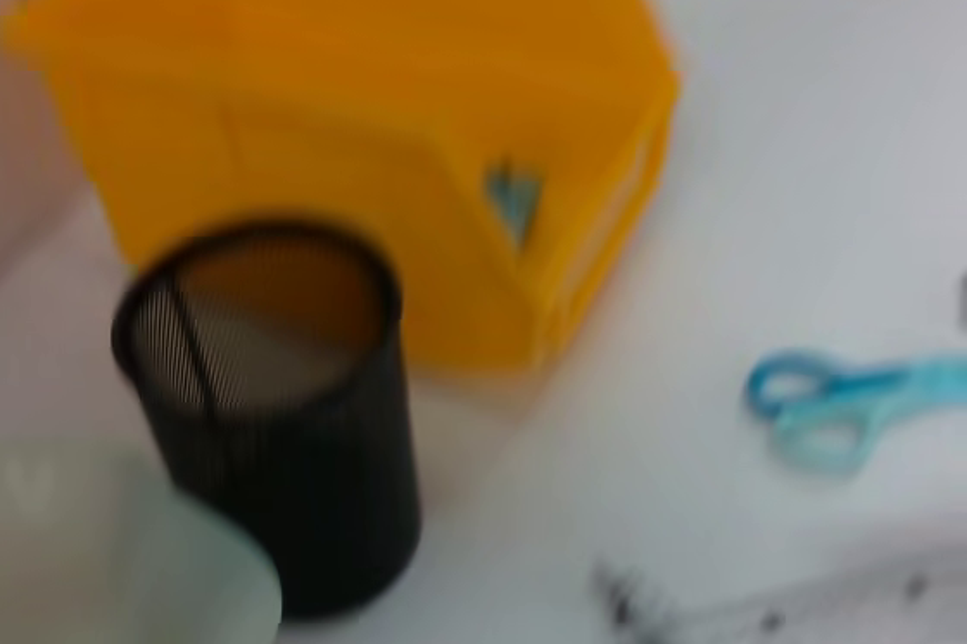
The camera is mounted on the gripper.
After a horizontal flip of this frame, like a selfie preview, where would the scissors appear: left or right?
Left.
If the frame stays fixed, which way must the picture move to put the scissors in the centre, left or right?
Left.
